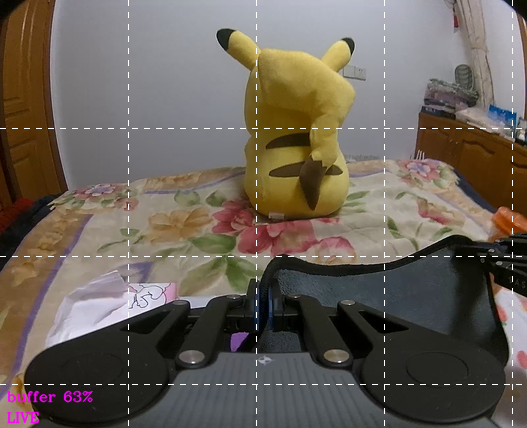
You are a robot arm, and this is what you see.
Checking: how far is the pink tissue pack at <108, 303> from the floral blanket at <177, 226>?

Approx. 31.3 centimetres

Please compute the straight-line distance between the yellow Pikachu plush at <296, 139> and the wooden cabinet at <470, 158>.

Approx. 135.5 centimetres

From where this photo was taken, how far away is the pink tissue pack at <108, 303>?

Approx. 18.9 centimetres

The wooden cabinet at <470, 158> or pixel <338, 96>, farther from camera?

The wooden cabinet at <470, 158>

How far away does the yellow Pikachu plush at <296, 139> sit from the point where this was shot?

Approx. 45.1 centimetres

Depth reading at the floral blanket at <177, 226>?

Approx. 49.2 centimetres

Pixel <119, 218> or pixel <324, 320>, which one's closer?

Pixel <324, 320>

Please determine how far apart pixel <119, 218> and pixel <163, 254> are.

Approx. 19.4 centimetres

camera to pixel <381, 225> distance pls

Approx. 49.0 centimetres

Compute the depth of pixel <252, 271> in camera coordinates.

Approx. 38.0 centimetres

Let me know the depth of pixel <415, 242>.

Approx. 42.6 centimetres

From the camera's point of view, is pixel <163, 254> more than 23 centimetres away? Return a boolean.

True

